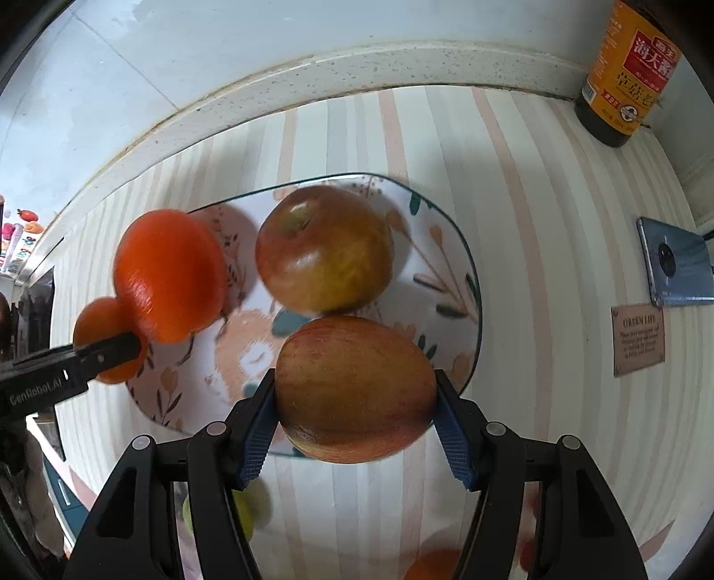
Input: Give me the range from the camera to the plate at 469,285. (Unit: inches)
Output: About 4.9 in.
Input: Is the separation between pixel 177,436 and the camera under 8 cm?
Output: Nope.
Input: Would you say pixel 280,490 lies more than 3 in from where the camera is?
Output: Yep.
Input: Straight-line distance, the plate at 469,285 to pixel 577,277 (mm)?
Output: About 90 mm.
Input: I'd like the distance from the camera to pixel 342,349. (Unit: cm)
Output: About 9.2 cm.
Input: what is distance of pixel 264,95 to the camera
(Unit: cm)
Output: About 18.2 cm.
